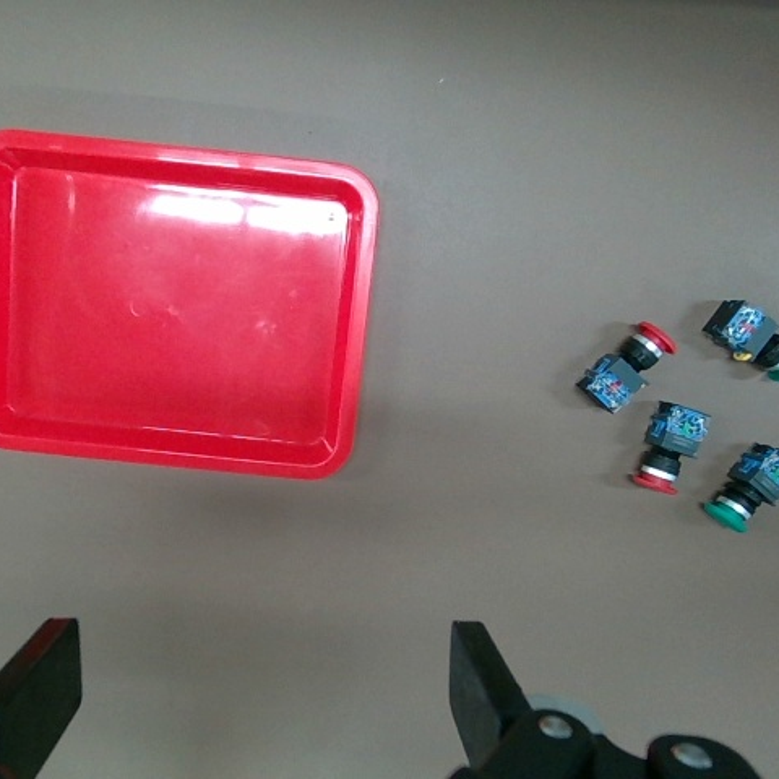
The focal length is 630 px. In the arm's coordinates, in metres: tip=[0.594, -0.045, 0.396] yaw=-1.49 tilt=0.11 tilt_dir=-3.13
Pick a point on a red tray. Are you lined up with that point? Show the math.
Red tray: pixel (166, 296)
Going straight down, the gripper lands at: (298, 377)
Error right in the image ~ -0.113 m
Error up in the image ~ 0.073 m
Image right, in the arm's axes = (cos(yaw), sin(yaw)) = (cos(-1.49), sin(-1.49)) = (0.081, -0.997)
Image up, in the arm's axes = (-sin(yaw), cos(yaw)) = (0.997, 0.081)
Move = error right * image right + error up * image up = -0.113 * (0.081, -0.997) + 0.073 * (0.997, 0.081) = (0.064, 0.119) m
Goal = tip + move = (0.594, -0.045) + (0.064, 0.119) = (0.658, 0.074) m
Length of the move = sqrt(0.064**2 + 0.119**2) = 0.135 m
Lined up (within 0.02 m)? 0.135 >= 0.02, so no
